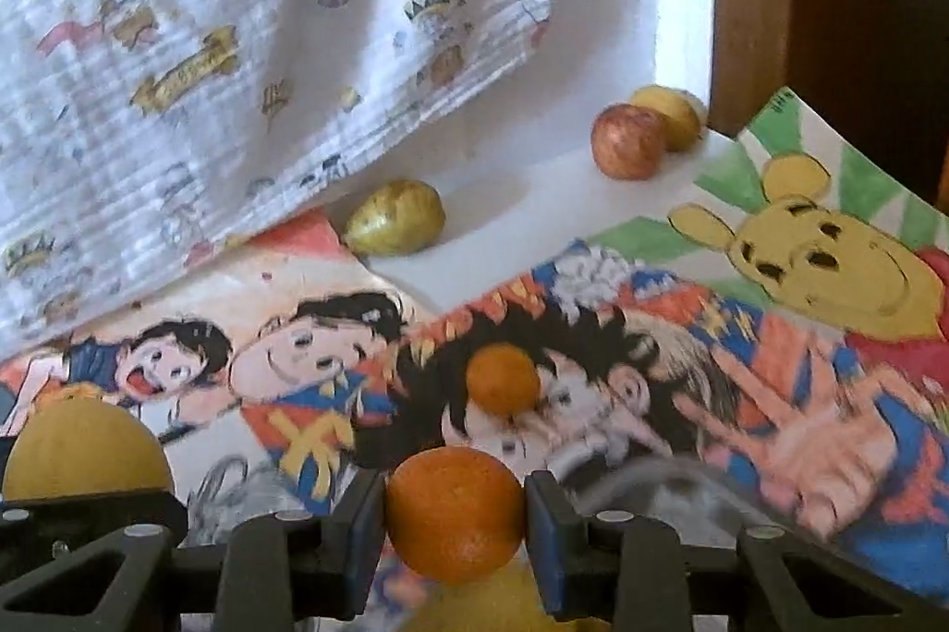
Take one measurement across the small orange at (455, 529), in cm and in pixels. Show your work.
Actual size ≈ 2.9 cm
Endpoints: (455, 447), (455, 586)
Size in pixels = 586 − 447 = 139 px
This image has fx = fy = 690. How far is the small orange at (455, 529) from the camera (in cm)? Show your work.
Distance = focal length × actual size ÷ size in pixels = 690 × 2.9 ÷ 139 = 14.4 cm
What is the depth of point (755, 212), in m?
0.494
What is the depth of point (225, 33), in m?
0.362
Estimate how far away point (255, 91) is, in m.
0.393
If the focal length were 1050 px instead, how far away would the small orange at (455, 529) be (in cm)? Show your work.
Distance = focal length × actual size ÷ size in pixels = 1050 × 2.9 ÷ 139 = 21.9 cm
